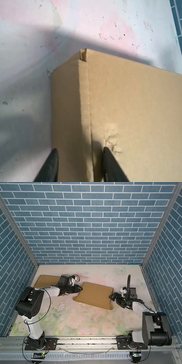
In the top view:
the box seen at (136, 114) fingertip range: 3 inches.
